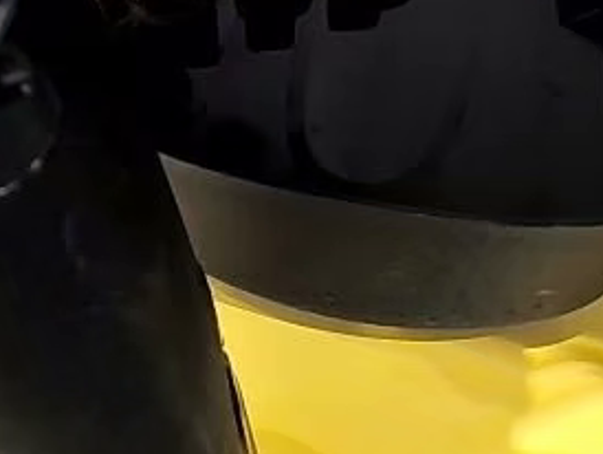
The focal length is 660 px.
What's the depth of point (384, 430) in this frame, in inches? 6.5 inches.
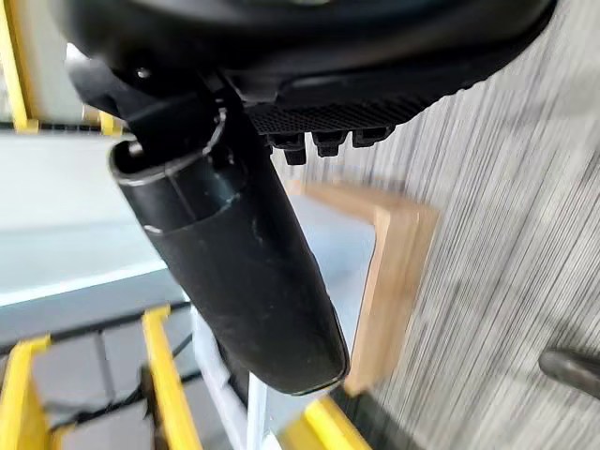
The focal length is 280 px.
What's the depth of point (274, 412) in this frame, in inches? 20.4 inches.
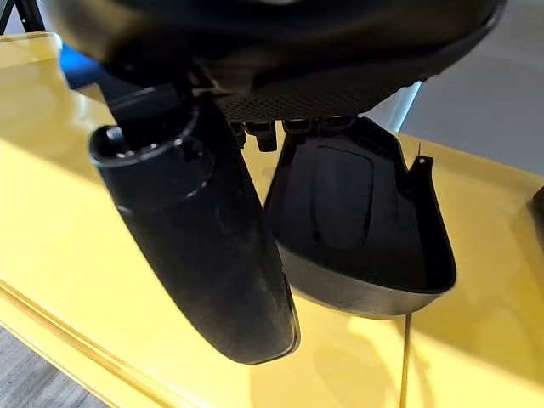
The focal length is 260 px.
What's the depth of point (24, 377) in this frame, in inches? 25.3 inches.
